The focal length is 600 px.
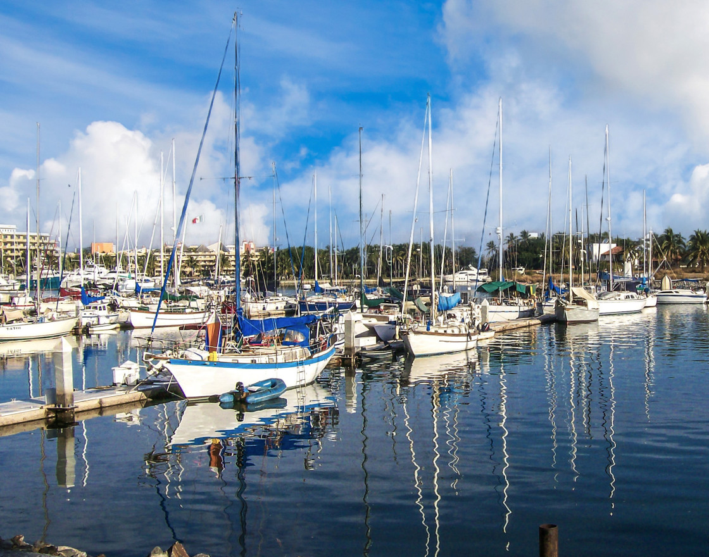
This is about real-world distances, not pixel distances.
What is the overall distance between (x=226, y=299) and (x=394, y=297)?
55.8 feet

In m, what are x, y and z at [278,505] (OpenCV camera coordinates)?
(-1.75, 5.25, 13.85)

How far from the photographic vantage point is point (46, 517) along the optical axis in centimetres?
1326

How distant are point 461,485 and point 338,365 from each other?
20.1 m

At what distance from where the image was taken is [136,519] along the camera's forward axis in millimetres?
13070

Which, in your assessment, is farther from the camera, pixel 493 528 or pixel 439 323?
pixel 439 323

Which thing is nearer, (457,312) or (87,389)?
(87,389)

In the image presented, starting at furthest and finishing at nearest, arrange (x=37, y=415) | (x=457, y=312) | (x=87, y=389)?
(x=457, y=312) > (x=87, y=389) > (x=37, y=415)

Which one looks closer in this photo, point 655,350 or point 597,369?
point 597,369

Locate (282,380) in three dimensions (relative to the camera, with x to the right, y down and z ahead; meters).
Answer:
(-3.13, 4.42, 25.91)

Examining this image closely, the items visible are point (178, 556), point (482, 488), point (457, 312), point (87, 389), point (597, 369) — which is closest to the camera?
point (178, 556)

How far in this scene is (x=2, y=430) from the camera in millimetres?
20000

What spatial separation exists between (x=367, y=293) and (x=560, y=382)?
43.5 metres

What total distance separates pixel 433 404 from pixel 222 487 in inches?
451

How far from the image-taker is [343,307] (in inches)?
2311

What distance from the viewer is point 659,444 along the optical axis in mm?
18000

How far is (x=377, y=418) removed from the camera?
22.3 meters

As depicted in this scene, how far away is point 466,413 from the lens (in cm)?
2286

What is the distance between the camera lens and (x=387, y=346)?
4191 centimetres

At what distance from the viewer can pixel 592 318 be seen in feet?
196

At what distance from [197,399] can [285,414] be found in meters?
4.24

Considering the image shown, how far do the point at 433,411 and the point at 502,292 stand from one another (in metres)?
47.1

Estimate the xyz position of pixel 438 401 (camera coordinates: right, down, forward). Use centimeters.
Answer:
(350, 514, 2503)
